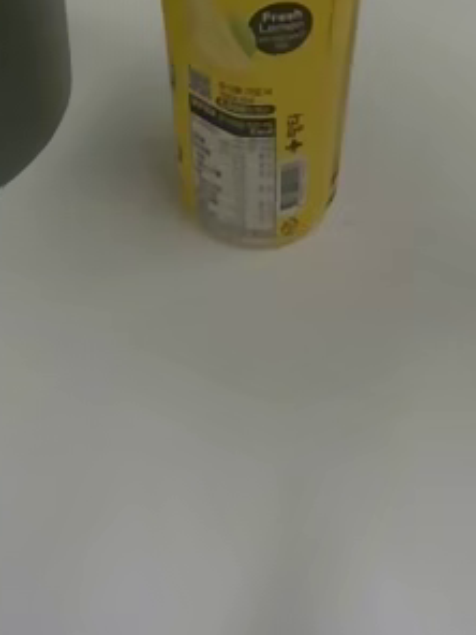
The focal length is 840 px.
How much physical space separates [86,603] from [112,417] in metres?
0.061

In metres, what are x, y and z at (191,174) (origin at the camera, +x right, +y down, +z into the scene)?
(-0.017, -0.053, 0.309)

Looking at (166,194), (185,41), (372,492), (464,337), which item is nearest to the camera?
(185,41)

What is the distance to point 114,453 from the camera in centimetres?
29.7

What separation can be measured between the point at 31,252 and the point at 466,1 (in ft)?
0.810

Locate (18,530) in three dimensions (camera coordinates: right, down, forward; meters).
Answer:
(-0.071, 0.068, 0.285)

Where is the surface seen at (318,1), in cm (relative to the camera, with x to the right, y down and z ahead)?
(2.3, -8.8, 22.6)

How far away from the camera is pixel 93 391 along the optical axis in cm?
30.8

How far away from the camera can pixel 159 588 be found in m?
0.276

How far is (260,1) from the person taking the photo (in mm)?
222

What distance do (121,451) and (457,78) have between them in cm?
22.6

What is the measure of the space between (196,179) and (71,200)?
0.220 ft

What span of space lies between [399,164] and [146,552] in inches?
7.33

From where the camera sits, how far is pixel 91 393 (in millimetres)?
307

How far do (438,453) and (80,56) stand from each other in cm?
24.2

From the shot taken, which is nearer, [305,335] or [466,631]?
[466,631]

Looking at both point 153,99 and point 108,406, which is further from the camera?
point 153,99

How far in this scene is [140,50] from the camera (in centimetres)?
39.2

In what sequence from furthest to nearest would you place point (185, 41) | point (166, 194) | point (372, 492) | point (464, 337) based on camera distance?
point (166, 194), point (464, 337), point (372, 492), point (185, 41)

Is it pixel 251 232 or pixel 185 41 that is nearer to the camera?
pixel 185 41

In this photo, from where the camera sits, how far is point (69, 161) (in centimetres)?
35.9

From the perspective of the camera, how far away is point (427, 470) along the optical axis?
0.292 metres

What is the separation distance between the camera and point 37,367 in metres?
0.312
